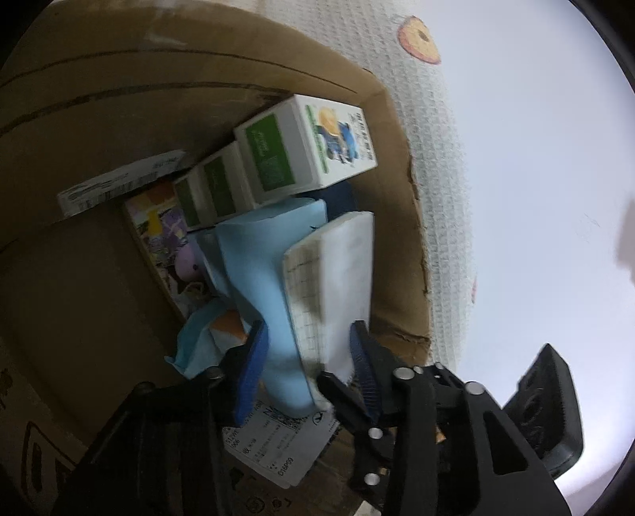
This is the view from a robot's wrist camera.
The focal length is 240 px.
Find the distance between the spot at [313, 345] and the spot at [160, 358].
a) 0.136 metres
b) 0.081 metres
a
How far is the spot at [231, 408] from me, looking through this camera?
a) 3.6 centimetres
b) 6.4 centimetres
b
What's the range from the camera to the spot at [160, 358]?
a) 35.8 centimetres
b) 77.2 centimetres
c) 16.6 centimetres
c
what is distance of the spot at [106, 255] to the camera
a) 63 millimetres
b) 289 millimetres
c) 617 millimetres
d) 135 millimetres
d
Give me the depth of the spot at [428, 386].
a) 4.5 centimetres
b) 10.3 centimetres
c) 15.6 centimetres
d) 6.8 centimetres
d
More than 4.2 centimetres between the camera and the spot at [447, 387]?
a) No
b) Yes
b
